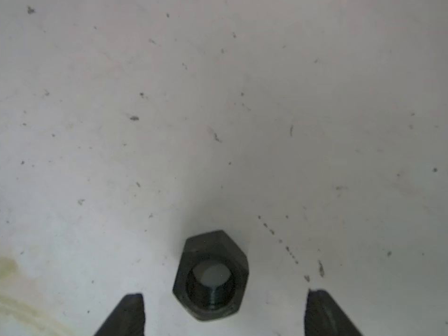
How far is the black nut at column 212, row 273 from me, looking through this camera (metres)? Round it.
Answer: 0.11 metres
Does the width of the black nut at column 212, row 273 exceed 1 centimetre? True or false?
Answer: True
